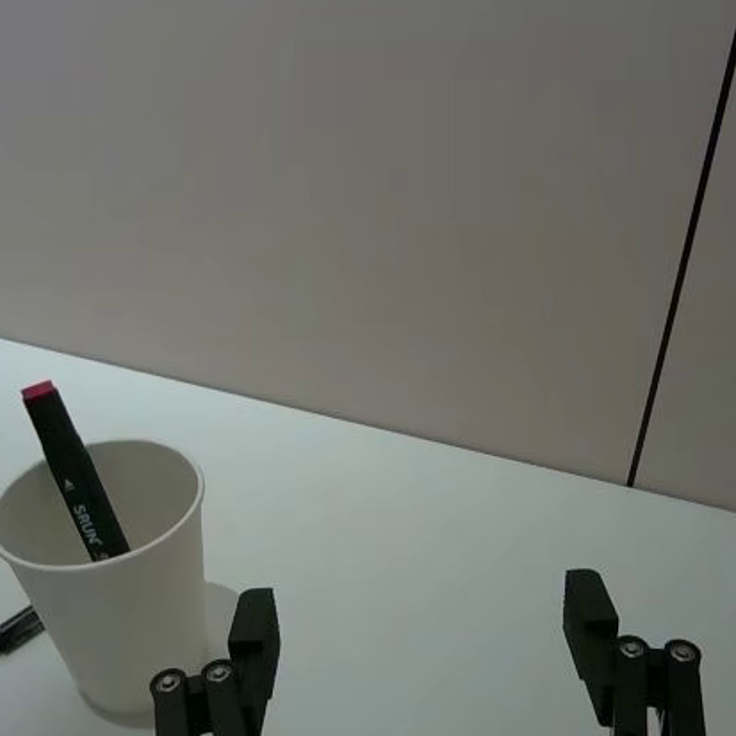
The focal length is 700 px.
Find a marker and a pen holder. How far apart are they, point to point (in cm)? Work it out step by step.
Marker: pixel (70, 460), depth ≈ 31.9 cm
Pen holder: pixel (125, 617), depth ≈ 29.4 cm
Difference in the image plane ≈ 7.3 cm
Depth difference = 31.9 - 29.4 = 2.5 cm
Distance = √(difference in the image plane² + depth difference²) = √(7.3² + 2.5²) = 7.7 cm
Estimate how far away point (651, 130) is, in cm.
37.5
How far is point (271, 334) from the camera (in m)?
0.542
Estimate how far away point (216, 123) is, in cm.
46.8
